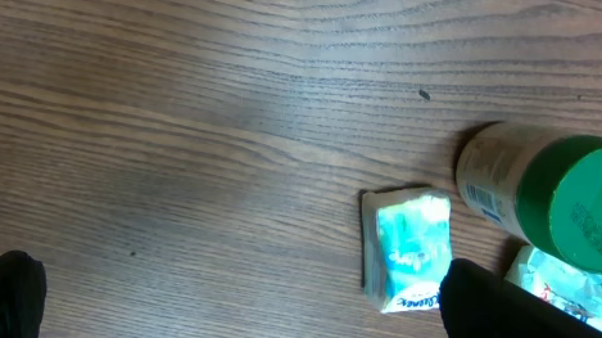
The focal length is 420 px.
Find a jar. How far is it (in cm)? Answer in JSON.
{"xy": [553, 181], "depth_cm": 19.9}
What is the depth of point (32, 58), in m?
0.26
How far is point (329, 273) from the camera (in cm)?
28.6
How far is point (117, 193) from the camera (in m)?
0.27
